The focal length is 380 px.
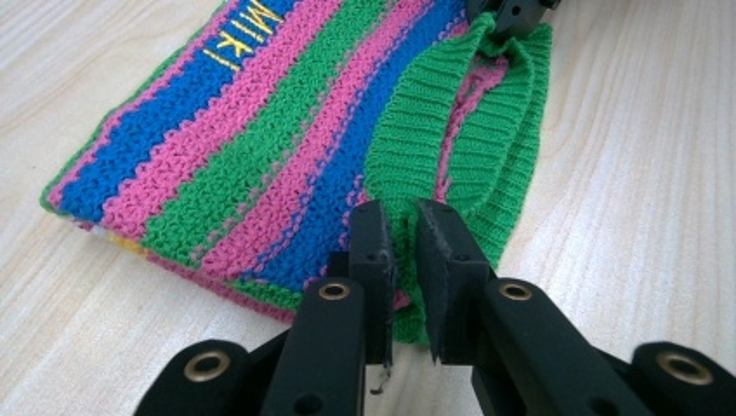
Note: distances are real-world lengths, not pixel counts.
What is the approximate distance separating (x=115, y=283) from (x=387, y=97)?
0.109 m

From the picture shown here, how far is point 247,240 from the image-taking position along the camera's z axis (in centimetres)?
9.4

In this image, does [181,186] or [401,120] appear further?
[401,120]

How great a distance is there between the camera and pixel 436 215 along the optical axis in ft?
0.295

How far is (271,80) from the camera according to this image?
0.401 ft

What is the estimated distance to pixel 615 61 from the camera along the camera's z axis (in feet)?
0.533

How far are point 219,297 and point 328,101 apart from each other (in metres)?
0.071

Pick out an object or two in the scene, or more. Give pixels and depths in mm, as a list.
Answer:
- yellow lettering (247, 30): 132 mm

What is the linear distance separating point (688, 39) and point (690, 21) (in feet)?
0.039

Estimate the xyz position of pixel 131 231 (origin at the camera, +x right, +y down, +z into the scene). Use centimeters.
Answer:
(-5.6, 0.6, 8.9)

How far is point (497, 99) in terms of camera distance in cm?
13.2

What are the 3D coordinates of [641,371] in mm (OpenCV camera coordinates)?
(39, 23, 54)

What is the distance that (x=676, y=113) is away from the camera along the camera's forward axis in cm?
15.0

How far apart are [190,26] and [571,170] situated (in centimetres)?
17.5

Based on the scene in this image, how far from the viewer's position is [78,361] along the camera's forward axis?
0.113 metres

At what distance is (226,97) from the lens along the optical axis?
0.114 meters

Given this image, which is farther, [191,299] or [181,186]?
[191,299]
